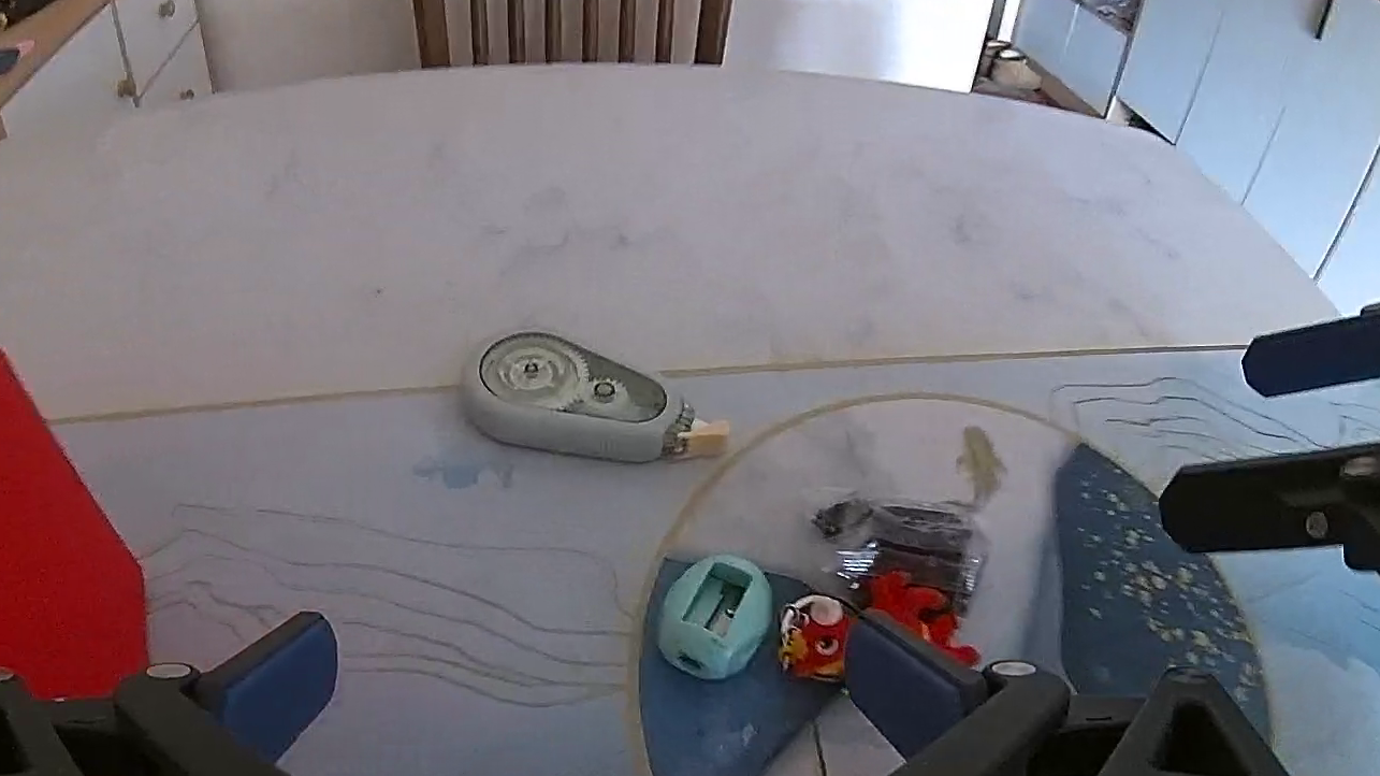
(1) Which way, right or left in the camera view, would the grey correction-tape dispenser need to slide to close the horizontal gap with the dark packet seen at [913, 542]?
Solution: right
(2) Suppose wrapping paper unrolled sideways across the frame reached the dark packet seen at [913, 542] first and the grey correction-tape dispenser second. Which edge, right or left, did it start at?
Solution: right
